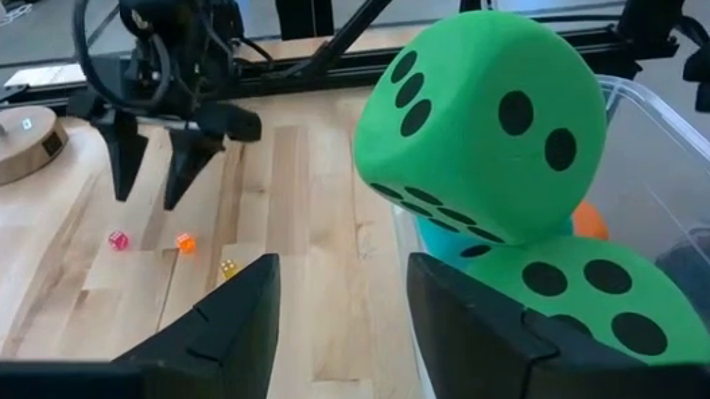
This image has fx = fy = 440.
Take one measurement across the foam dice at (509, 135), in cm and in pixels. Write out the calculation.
True span ≈ 9.7 cm
Edge pixels: (387, 70), (590, 179)
Apparent span = √((590 − 387)² + (179 − 70)²) = 230 px
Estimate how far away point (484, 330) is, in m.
0.069
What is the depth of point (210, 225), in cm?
45.5
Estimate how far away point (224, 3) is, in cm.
55.6
